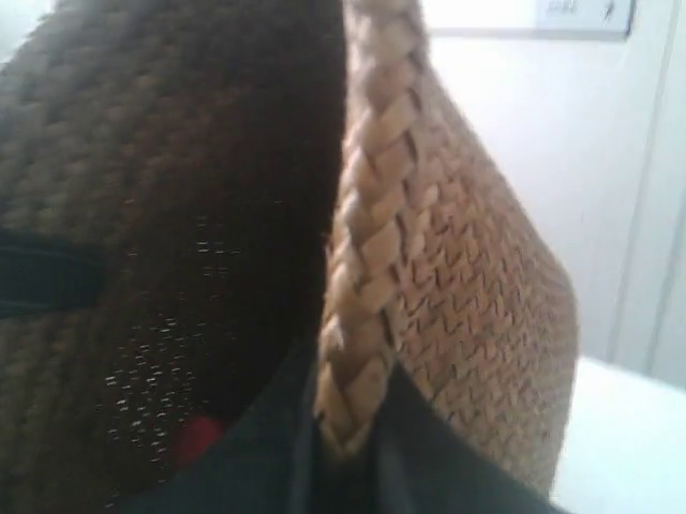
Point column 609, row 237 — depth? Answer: 718 millimeters
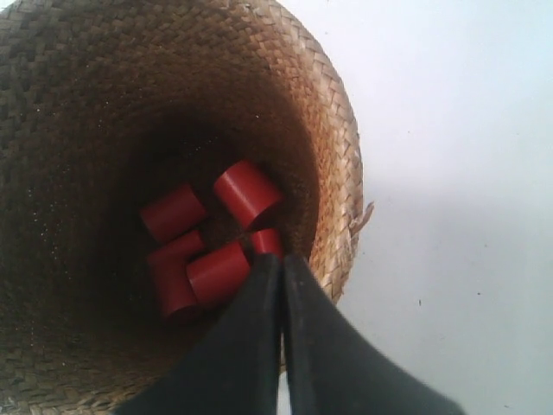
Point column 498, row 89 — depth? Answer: 464 millimeters
